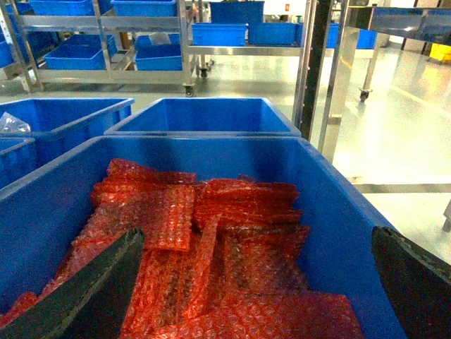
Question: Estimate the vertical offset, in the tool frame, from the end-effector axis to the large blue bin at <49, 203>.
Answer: Down 11.7 cm

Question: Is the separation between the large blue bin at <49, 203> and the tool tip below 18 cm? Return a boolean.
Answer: False

